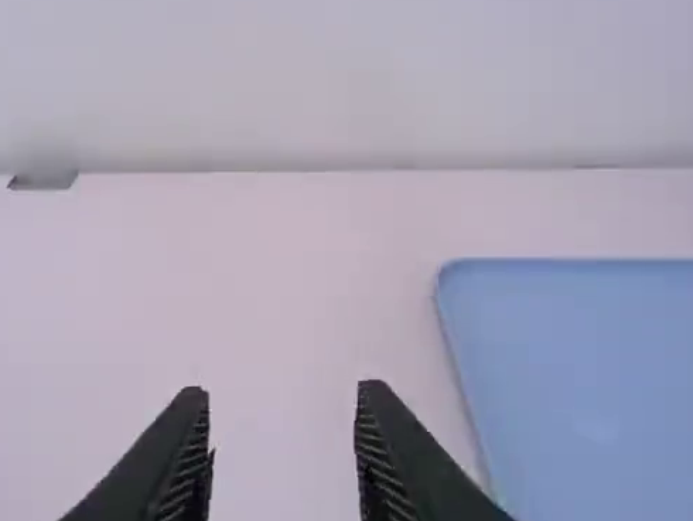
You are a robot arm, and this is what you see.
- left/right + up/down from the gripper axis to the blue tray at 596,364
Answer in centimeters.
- right 20.8 cm, down 17.9 cm
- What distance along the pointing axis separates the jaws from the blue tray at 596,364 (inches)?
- approx. 8.5 in
